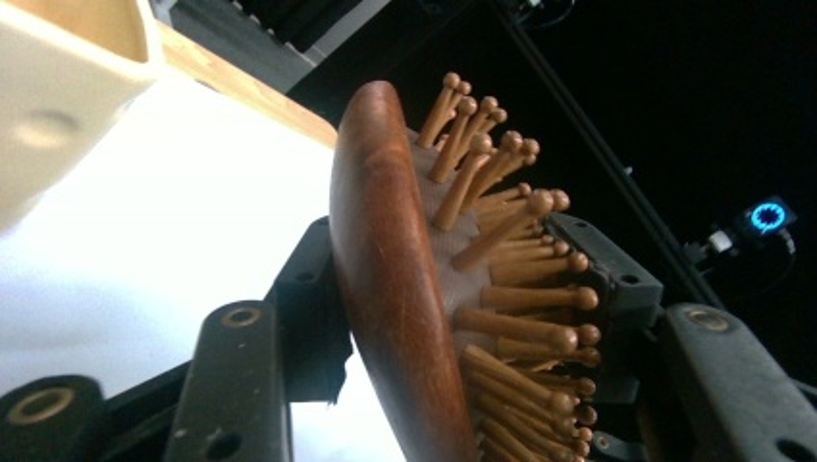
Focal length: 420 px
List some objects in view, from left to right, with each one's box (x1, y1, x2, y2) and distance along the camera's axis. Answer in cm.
- cream plastic container: [0, 0, 162, 231]; 12.0 cm
- blue ring light camera: [744, 196, 796, 237]; 93.0 cm

